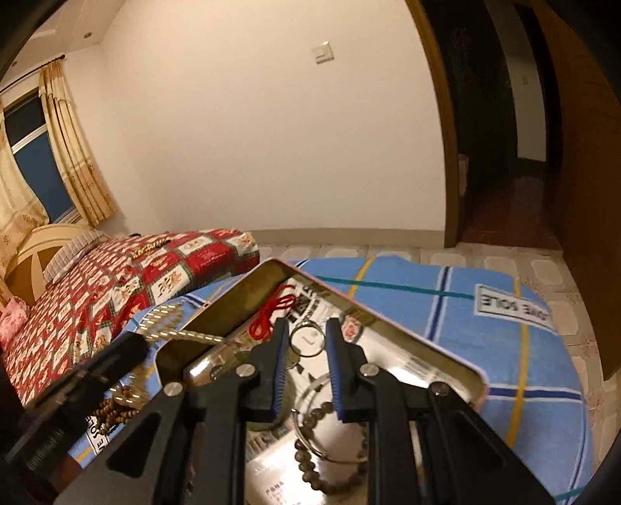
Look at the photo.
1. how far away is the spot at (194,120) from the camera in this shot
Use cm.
117.8
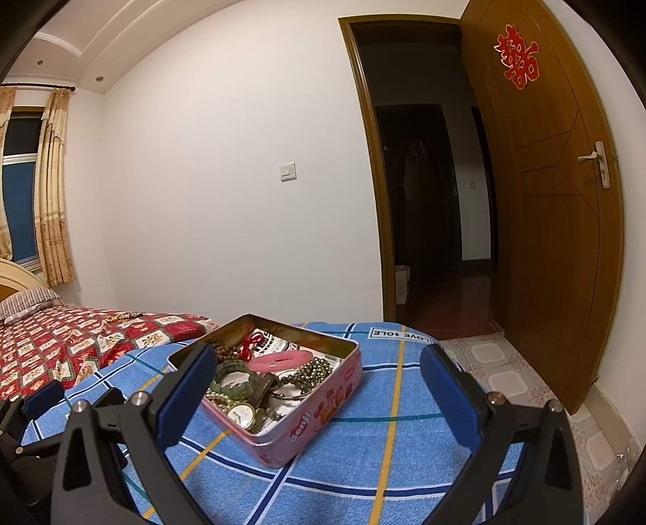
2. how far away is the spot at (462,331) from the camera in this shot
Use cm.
135.9
